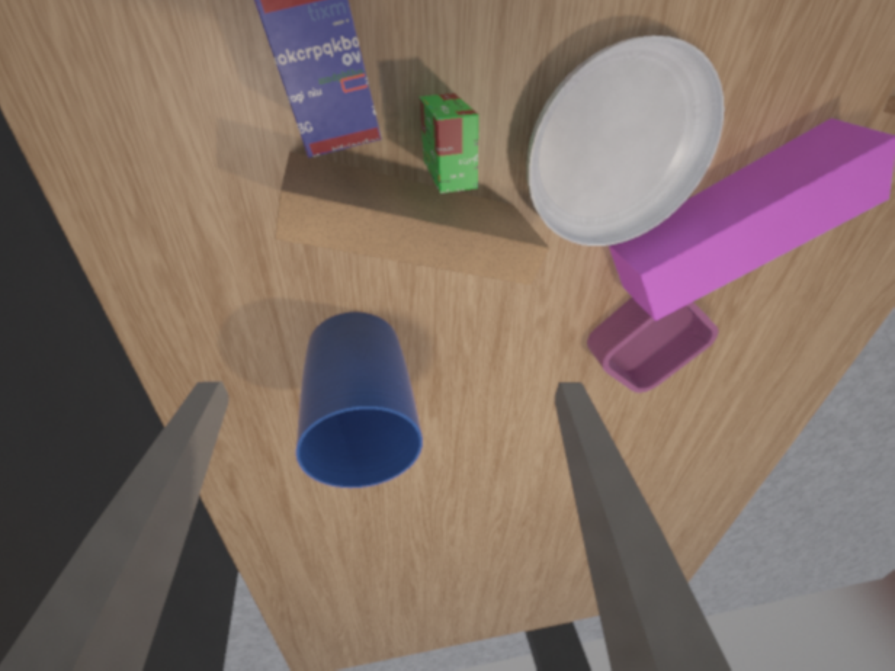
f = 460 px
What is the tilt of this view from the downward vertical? About 40 deg
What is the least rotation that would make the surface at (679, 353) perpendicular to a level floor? About 1 deg
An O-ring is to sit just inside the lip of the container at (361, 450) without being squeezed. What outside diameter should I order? About 82 millimetres
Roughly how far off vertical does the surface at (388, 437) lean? About 1 deg
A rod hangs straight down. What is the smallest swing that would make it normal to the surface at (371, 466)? About 90 deg
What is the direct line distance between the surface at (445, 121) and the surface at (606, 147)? About 146 millimetres
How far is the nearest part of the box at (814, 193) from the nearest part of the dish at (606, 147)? About 12 millimetres
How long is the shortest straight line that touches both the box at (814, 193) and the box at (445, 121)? About 154 millimetres
